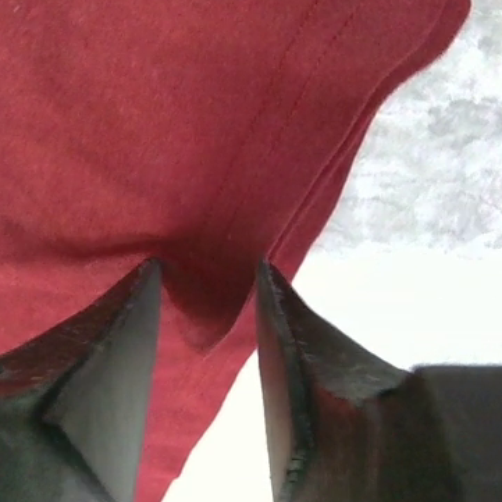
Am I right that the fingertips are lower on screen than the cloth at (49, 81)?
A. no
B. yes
B. yes
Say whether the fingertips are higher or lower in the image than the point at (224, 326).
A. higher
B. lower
A. higher
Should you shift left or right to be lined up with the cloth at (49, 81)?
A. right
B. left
B. left
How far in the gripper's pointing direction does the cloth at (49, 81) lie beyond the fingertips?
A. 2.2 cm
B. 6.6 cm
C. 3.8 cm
A. 2.2 cm
